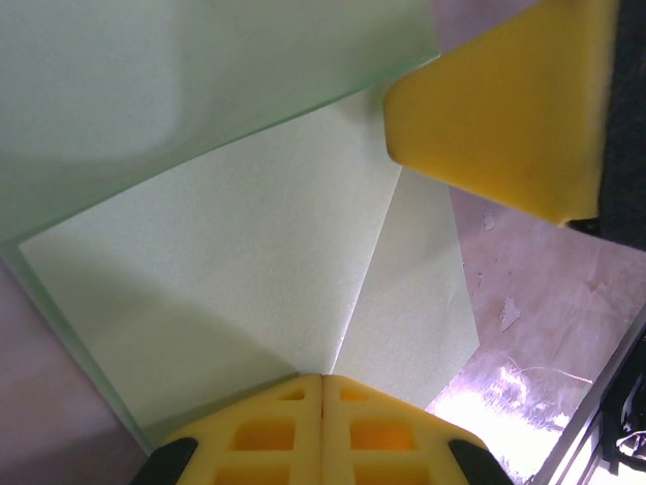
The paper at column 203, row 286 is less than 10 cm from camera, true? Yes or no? Yes.
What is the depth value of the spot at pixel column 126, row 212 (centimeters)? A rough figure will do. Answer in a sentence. The camera is separated from the spot at pixel column 126, row 212 by 6 cm.
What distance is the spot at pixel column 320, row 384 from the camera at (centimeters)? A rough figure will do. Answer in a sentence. In camera coordinates, the spot at pixel column 320, row 384 has a depth of 8 cm.
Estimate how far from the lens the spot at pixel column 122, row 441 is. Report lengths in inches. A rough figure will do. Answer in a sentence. In this image, the depth of the spot at pixel column 122, row 441 is roughly 3 in.
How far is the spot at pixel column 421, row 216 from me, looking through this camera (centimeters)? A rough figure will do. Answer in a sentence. From the lens, the spot at pixel column 421, row 216 is about 11 cm away.
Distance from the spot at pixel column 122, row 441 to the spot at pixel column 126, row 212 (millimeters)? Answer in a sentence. From the spot at pixel column 126, row 212 to the spot at pixel column 122, row 441 it is 39 mm.
